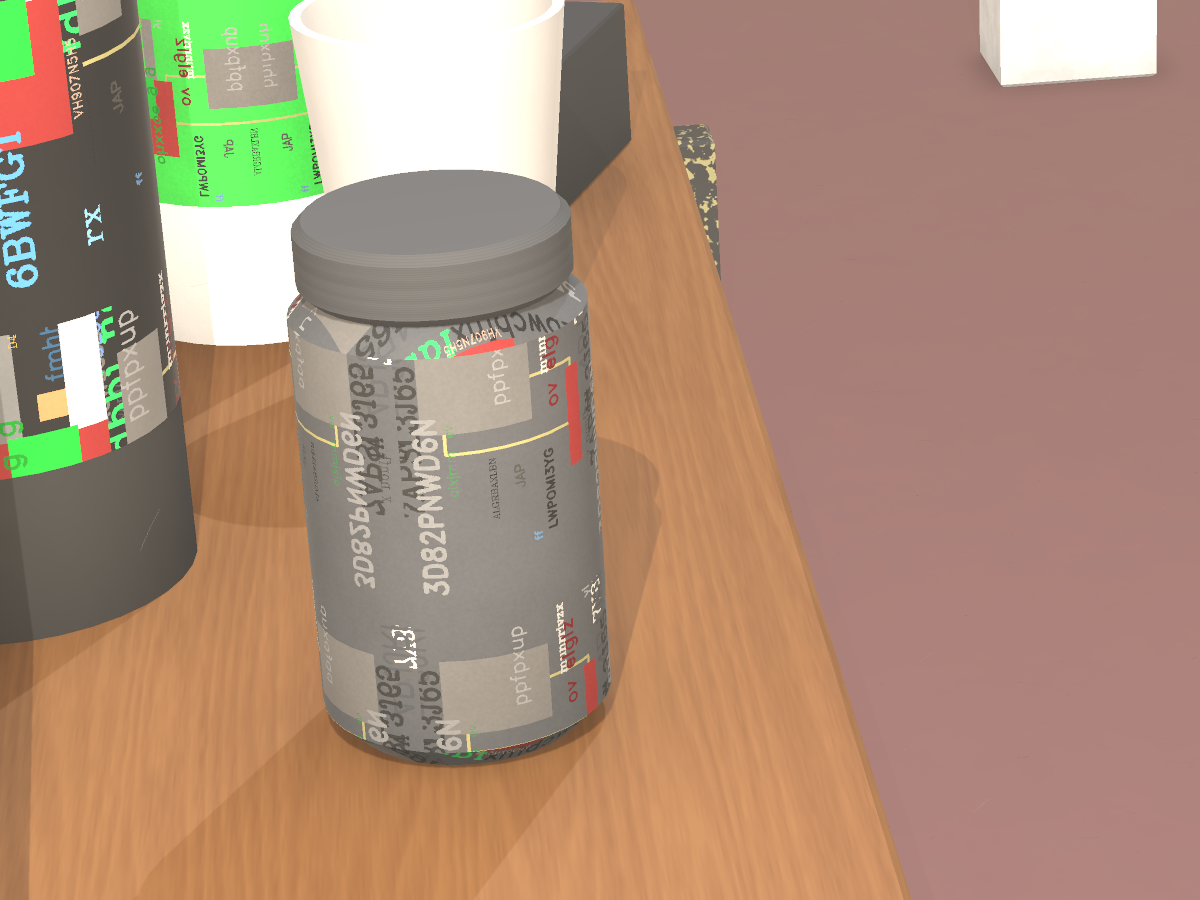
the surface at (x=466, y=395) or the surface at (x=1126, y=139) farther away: the surface at (x=1126, y=139)
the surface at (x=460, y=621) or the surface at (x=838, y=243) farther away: the surface at (x=838, y=243)
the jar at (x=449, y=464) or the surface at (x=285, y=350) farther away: the surface at (x=285, y=350)
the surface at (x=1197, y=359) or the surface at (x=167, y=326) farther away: the surface at (x=1197, y=359)
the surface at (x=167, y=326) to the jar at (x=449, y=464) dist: 13 cm
